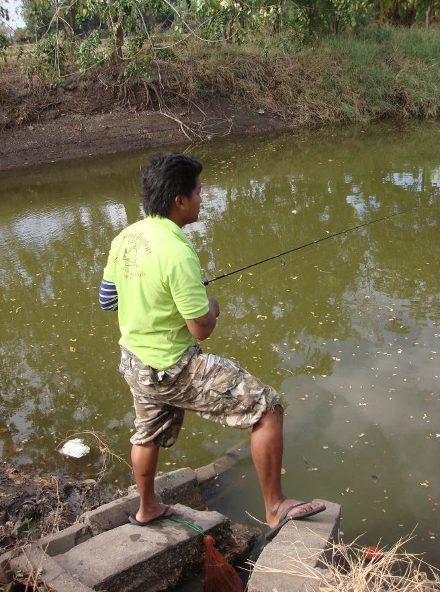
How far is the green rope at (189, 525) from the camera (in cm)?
274.7
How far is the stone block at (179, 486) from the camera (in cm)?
314.8
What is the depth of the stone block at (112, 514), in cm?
283.0
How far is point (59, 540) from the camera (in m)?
2.619
